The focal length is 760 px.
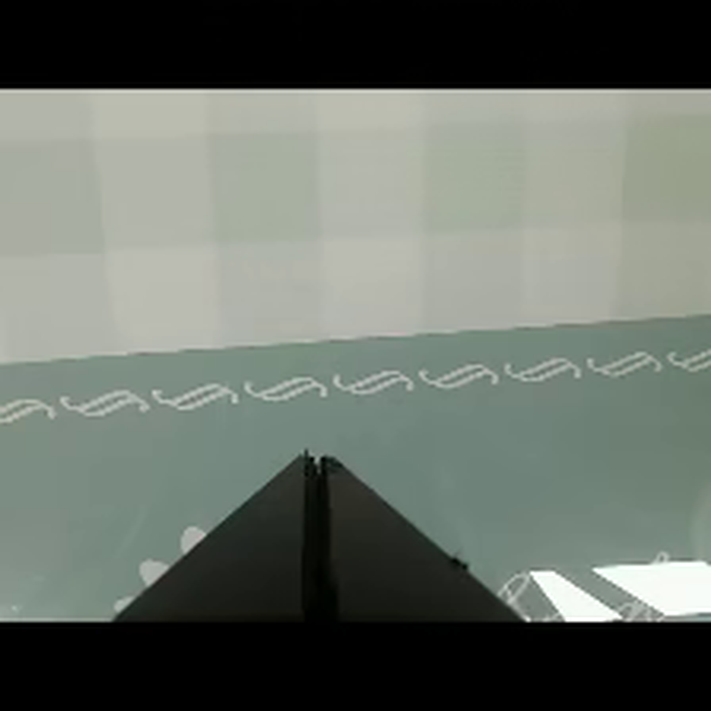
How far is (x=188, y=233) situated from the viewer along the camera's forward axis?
287 mm

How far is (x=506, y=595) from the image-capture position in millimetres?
340

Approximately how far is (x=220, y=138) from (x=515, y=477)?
184mm

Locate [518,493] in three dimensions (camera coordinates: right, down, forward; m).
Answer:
(0.081, 0.054, 0.328)

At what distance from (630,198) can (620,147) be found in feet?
0.067

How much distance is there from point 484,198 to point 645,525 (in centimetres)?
16.4

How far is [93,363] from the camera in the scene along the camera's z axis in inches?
11.58

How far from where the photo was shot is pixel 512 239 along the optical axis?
0.301m

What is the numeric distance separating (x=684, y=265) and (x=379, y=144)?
0.136 m

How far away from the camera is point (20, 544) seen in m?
0.308

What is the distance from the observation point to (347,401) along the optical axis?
31.0 cm

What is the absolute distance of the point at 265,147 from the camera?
0.282 m

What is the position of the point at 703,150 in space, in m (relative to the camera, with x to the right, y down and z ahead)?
(0.147, -0.086, 0.301)

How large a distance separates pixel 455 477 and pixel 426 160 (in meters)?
0.131

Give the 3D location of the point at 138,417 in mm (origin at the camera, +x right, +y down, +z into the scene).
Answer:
(-76, 20, 301)

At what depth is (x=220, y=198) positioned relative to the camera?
28.5 cm

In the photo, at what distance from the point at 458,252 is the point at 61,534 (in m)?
0.196

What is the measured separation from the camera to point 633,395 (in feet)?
1.062
